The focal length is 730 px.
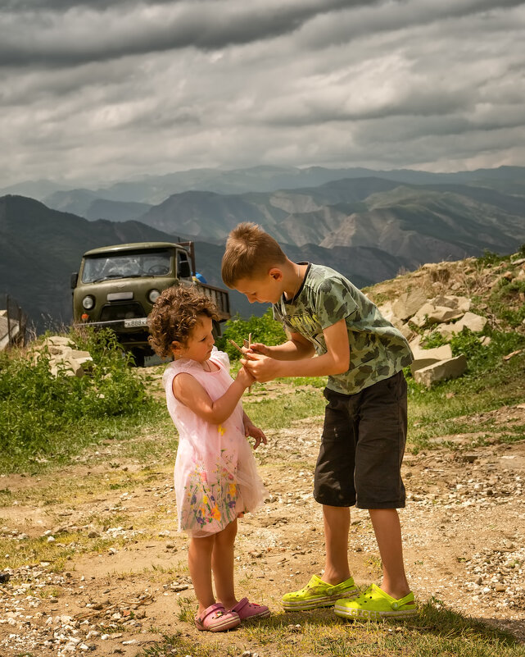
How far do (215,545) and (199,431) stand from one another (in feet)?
1.71

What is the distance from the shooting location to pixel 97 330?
14.1 meters

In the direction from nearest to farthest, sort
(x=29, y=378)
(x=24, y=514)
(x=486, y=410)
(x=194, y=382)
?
1. (x=194, y=382)
2. (x=24, y=514)
3. (x=486, y=410)
4. (x=29, y=378)

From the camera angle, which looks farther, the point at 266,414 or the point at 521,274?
the point at 521,274

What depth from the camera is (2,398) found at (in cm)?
1003

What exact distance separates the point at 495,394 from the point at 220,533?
659 cm

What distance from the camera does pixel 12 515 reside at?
228 inches

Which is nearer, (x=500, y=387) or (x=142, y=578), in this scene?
(x=142, y=578)

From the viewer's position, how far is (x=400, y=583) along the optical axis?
310 cm

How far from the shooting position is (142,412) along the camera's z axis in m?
10.0

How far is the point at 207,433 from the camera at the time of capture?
313 centimetres

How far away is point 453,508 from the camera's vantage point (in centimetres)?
494

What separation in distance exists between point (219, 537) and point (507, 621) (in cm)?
136

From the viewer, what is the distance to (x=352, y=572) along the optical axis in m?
4.00

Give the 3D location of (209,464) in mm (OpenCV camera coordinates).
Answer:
(-225, 576, 3107)

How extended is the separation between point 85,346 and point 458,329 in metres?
6.47

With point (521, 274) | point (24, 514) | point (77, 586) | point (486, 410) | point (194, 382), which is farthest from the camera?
point (521, 274)

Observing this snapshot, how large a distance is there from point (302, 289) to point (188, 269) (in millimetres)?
11574

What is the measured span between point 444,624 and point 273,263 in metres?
1.68

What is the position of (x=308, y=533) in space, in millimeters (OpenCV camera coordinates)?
(292, 1302, 4664)

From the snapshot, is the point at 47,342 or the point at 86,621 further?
the point at 47,342

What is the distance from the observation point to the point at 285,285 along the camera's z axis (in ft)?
10.1

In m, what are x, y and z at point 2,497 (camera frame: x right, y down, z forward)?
(-2.27, 1.47, 6.41)
